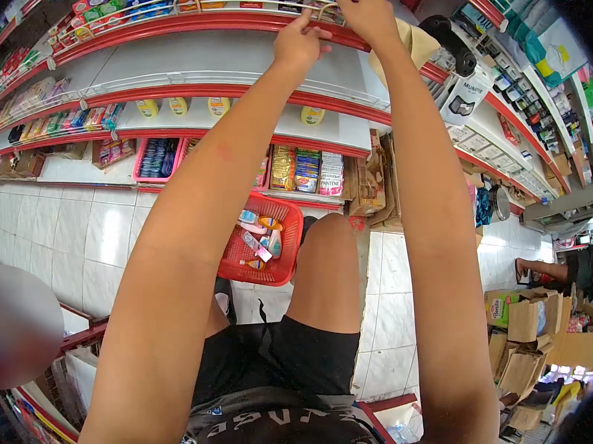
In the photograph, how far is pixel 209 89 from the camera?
429 millimetres

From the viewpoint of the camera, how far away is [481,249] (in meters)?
1.28

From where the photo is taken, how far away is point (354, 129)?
714mm

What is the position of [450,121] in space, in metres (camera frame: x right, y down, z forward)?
(0.461, -0.294, 0.506)

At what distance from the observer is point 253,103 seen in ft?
0.67

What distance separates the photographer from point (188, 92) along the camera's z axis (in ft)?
1.40

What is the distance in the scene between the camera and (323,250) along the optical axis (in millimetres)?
412

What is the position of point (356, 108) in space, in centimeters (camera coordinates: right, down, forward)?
(14.9, -27.2, 48.6)

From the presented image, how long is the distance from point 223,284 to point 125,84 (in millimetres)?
781

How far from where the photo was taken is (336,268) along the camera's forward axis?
0.40 metres

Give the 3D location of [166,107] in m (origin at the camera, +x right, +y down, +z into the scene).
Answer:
(-0.424, -0.384, 0.591)

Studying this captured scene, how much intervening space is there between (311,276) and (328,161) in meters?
0.63

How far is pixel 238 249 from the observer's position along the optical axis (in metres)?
0.92

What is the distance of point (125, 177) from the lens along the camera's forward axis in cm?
75.8
